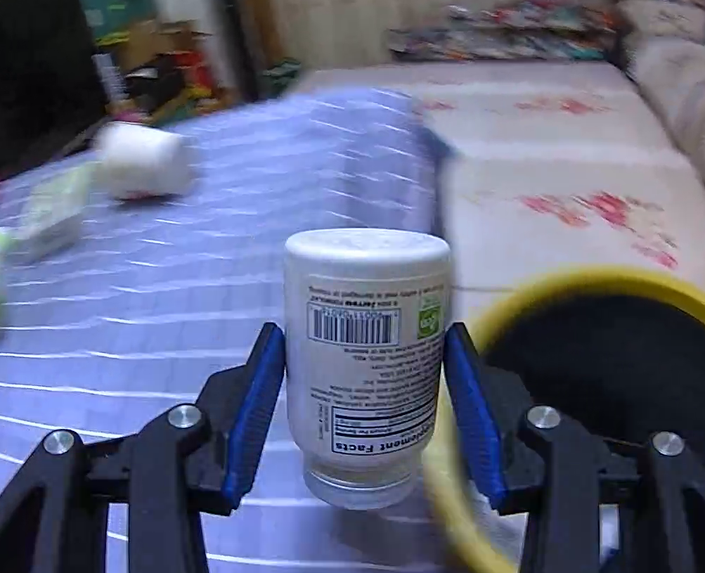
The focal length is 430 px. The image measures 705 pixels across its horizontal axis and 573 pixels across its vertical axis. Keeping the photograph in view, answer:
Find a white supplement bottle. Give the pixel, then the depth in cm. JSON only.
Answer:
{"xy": [365, 365], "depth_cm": 10.5}

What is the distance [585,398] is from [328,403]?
0.300 m

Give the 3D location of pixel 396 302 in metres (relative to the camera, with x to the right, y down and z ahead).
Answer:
(0.010, 0.004, 0.102)

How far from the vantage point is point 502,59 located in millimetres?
1975

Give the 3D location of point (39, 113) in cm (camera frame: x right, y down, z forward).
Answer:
(-137.5, -69.2, 140.2)

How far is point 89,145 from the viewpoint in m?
1.657

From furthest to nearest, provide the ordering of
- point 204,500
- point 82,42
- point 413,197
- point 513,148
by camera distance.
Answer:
1. point 82,42
2. point 513,148
3. point 413,197
4. point 204,500

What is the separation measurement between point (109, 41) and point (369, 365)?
88.82 inches

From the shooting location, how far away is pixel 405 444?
0.117 metres

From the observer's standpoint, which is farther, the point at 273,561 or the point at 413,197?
the point at 413,197

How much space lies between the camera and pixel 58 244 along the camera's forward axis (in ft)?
1.098

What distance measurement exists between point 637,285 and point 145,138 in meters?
0.416

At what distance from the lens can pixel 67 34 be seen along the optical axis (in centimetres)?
139.8

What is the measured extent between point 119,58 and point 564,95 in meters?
2.091

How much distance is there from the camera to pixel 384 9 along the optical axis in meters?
2.286

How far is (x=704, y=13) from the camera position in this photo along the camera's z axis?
1.104m

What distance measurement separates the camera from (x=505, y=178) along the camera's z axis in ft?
3.921

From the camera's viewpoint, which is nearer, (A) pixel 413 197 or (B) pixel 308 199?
(B) pixel 308 199

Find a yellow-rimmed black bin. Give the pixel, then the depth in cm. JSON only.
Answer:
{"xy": [635, 386], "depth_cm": 29.4}
